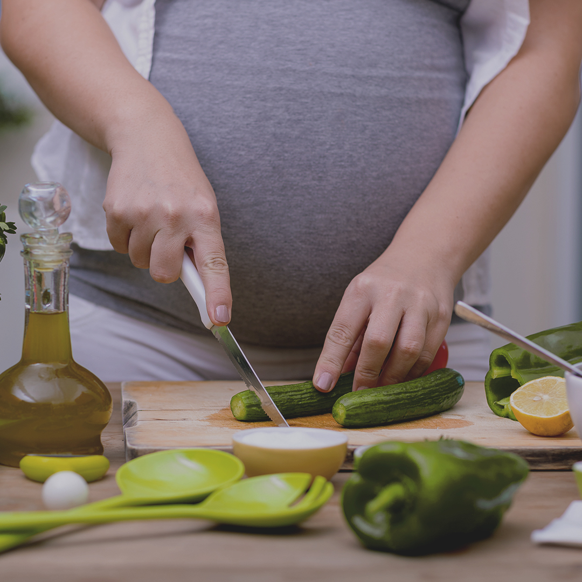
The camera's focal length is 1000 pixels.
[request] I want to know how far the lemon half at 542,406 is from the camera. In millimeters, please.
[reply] Somewhere near 945 millimeters.
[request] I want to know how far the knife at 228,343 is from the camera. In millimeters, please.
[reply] Somewhere near 1000 millimeters.
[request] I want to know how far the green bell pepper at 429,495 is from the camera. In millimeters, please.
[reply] Somewhere near 662 millimeters.
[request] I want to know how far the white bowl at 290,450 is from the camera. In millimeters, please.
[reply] Somewhere near 769 millimeters.
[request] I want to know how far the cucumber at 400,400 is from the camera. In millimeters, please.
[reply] Somewhere near 1008 millimeters.
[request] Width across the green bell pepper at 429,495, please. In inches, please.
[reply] My estimate is 2.9 inches.
